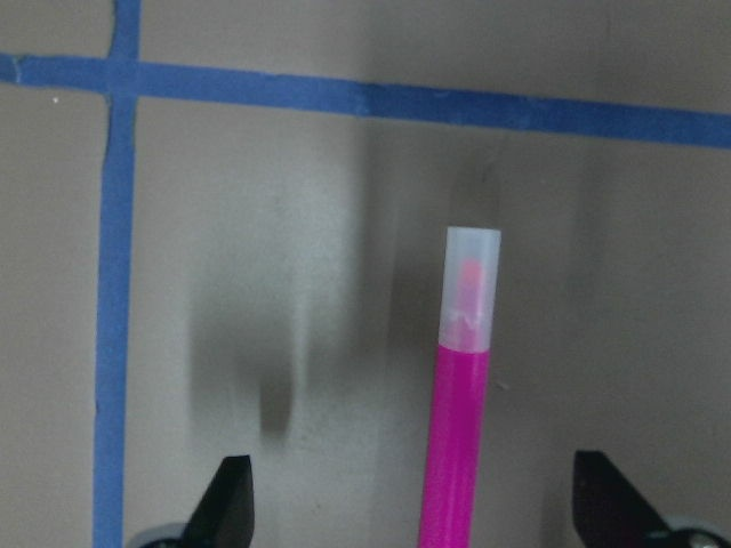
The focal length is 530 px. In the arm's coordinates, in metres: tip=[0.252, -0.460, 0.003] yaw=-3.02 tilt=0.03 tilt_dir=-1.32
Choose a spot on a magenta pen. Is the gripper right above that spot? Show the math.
Magenta pen: pixel (457, 434)
Where the gripper would land: (407, 451)
Offset right in the image ≈ 0.015 m
Offset up in the image ≈ 0.008 m
Image right, in the arm's axes = (cos(yaw), sin(yaw)) = (cos(-3.02), sin(-3.02)) = (-0.993, -0.121)
Image up, in the arm's axes = (-sin(yaw), cos(yaw)) = (0.121, -0.993)
Move = offset right * image right + offset up * image up = 0.015 * (-0.993, -0.121) + 0.008 * (0.121, -0.993) = (-0.014, -0.010) m
Goal = tip + move = (0.252, -0.460) + (-0.014, -0.010) = (0.238, -0.470) m
Distance to move = sqrt((-0.014)^2 + (-0.010)^2) = 0.017 m
Lined up (within 0.02 m)? 0.017 < 0.02, so yes
